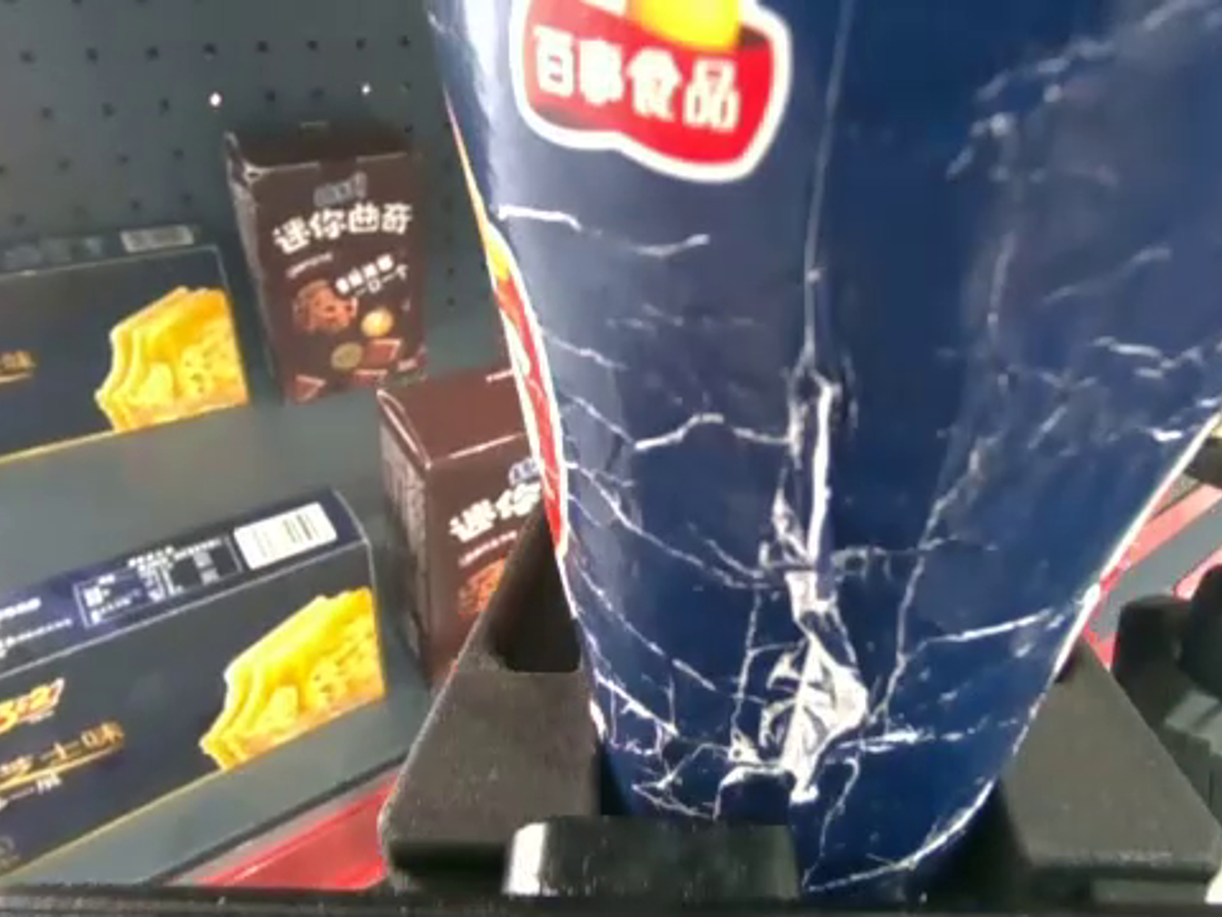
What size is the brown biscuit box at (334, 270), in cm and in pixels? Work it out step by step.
Actual span: about 14.6 cm
Edges: (316, 123), (349, 386)
Apparent span = sqrt((349 - 316)^2 + (386 - 123)^2) = 265 px
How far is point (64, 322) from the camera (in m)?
0.388
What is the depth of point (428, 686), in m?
0.371
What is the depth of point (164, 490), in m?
0.422
